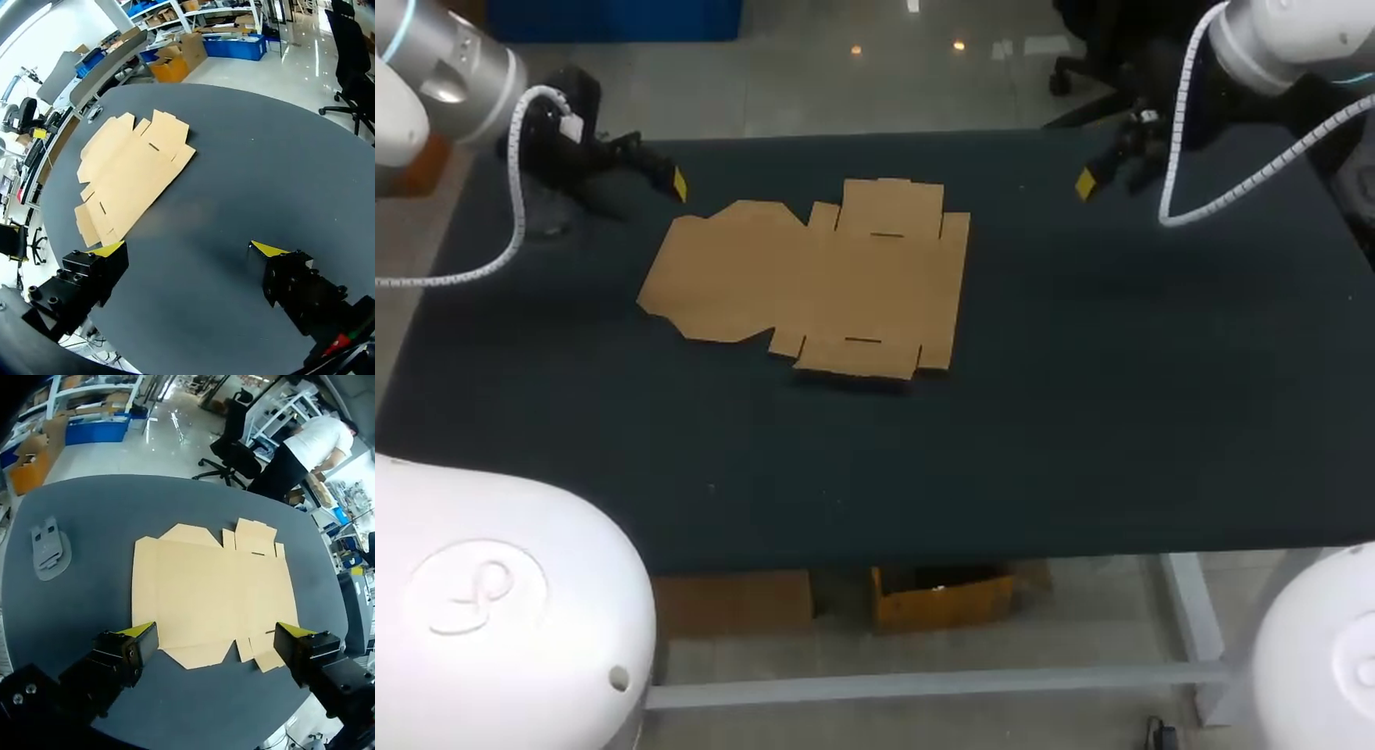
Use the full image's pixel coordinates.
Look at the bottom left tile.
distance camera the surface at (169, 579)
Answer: 28.1 centimetres
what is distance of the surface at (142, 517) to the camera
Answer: 30.8 centimetres
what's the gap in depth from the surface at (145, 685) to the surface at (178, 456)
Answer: 143.9 centimetres
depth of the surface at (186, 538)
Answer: 32.7 centimetres
